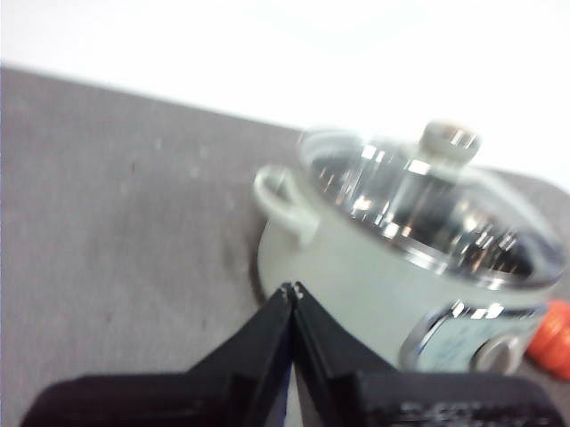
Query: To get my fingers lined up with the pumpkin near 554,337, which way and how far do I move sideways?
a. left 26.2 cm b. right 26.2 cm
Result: b
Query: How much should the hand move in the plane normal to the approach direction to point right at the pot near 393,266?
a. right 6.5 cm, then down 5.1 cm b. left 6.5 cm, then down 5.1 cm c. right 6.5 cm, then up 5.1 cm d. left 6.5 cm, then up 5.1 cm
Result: a
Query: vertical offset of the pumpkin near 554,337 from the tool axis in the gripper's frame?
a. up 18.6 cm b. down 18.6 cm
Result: b
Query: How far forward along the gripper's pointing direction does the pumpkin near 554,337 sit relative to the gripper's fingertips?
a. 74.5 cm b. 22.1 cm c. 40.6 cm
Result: b
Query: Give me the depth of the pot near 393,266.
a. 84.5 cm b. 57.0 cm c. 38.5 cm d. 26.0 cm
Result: d
